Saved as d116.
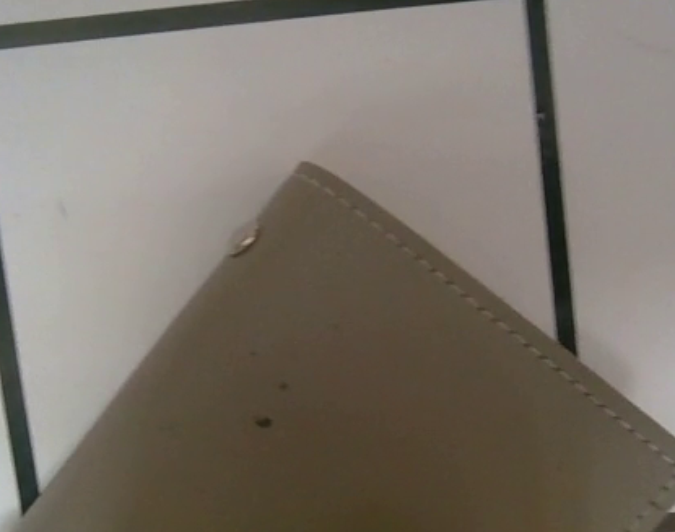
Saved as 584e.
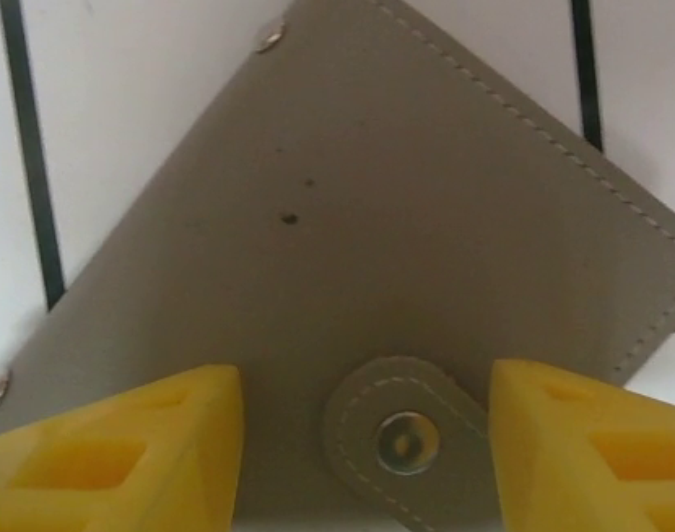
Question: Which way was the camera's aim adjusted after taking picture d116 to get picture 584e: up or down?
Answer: down

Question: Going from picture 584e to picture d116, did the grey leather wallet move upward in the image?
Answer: no

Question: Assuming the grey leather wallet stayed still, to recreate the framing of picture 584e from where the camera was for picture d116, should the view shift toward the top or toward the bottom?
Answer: toward the bottom

